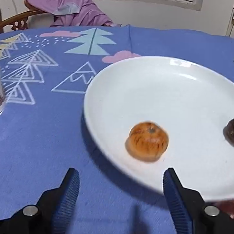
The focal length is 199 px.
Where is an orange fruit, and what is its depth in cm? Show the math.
Location: (146, 140)
Edges: (129, 134), (166, 149)
Apparent size = sqrt((166 - 129)^2 + (149 - 134)^2) = 40 px
Actual size ≈ 4.0 cm
Depth = focal length * actual size / apparent size = 199 * 4.0 / 40 = 19.9 cm
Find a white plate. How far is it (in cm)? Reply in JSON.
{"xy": [172, 85], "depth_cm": 30.9}
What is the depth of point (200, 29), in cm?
128.2
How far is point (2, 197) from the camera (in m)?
0.165
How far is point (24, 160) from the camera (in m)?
0.200
